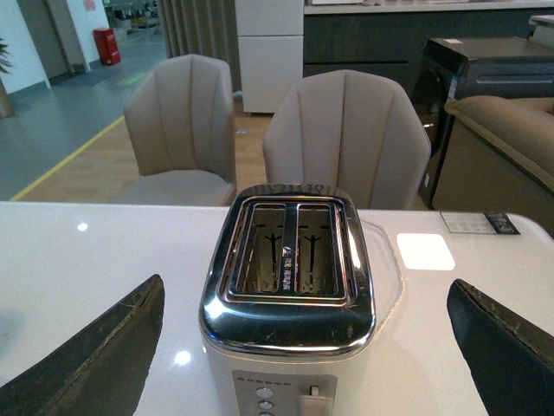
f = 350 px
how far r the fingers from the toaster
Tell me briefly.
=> Right now, the toaster is 0.190 meters from the gripper tips.
